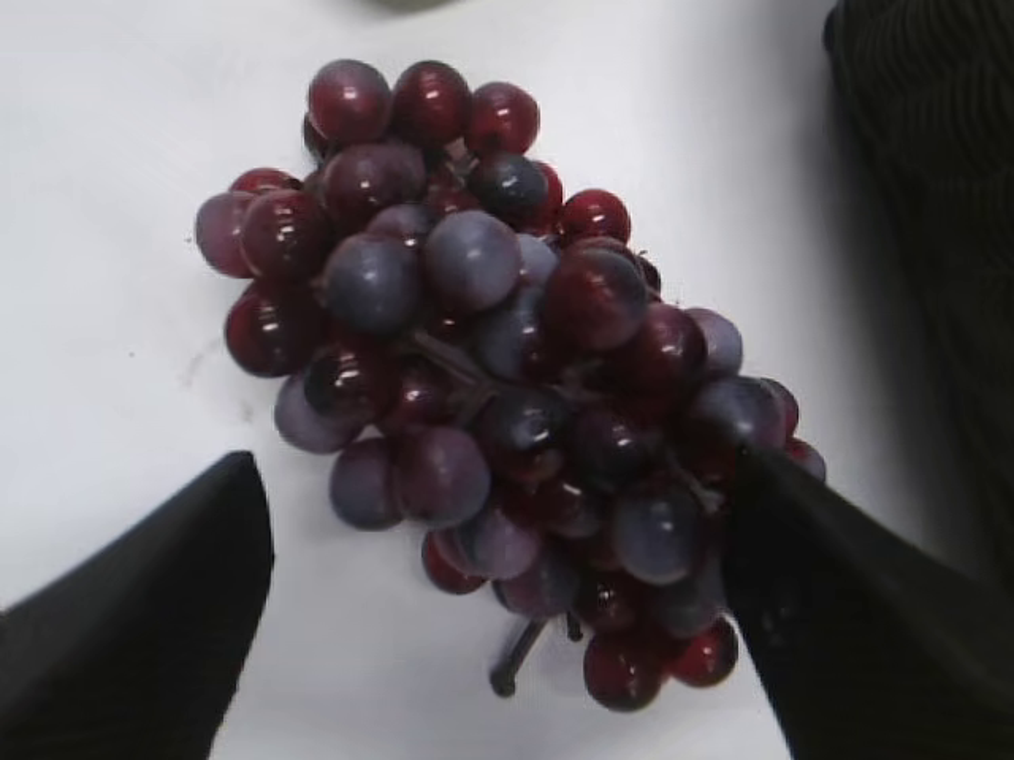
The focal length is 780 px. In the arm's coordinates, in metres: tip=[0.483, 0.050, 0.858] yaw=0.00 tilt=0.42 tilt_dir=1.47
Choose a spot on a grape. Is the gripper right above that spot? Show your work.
Grape: pixel (493, 380)
Spot straight below the gripper: (495, 486)
Error right in the image ~ 0.000 m
Error up in the image ~ 0.019 m
Image right, in the arm's axes = (cos(yaw), sin(yaw)) = (cos(0.00), sin(0.00)) = (1.000, 0.000)
Image up, in the arm's axes = (-sin(yaw), cos(yaw)) = (0.000, 1.000)
Move = error right * image right + error up * image up = 0.000 * (1.000, 0.000) + 0.019 * (0.000, 1.000) = (0.000, 0.019) m
Goal = tip + move = (0.483, 0.050) + (0.000, 0.019) = (0.483, 0.069) m
Distance to move = sqrt(0.000**2 + 0.019**2) = 0.019 m
Lined up (within 0.02 m)? 0.019 < 0.02, so yes
